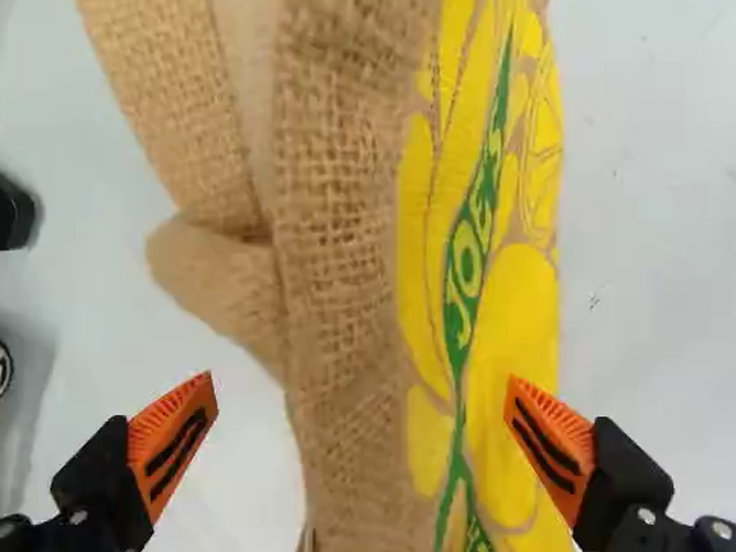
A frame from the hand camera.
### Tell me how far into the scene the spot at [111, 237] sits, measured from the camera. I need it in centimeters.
36.3 centimeters

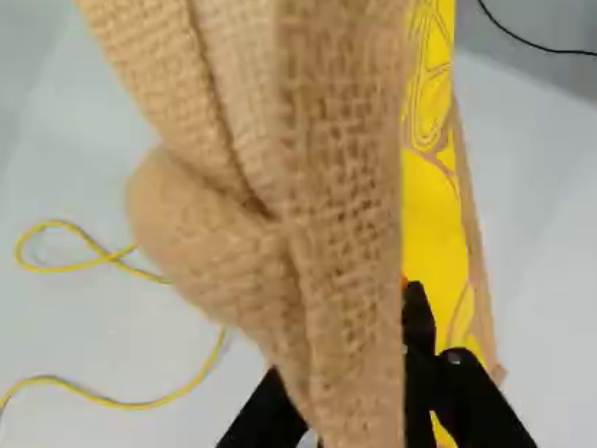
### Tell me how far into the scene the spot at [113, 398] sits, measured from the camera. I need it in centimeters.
94.9 centimeters

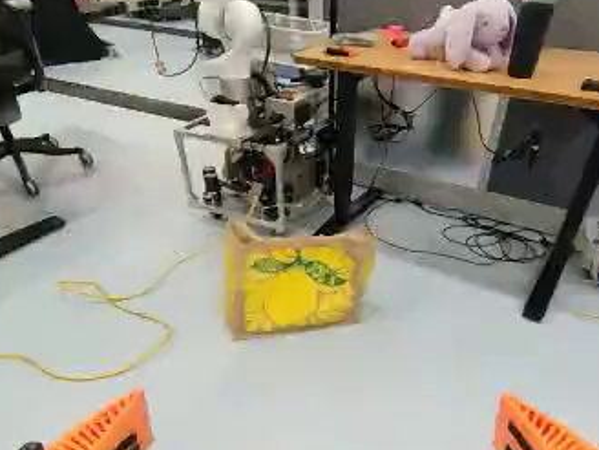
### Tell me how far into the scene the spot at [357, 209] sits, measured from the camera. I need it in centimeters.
202.7 centimeters

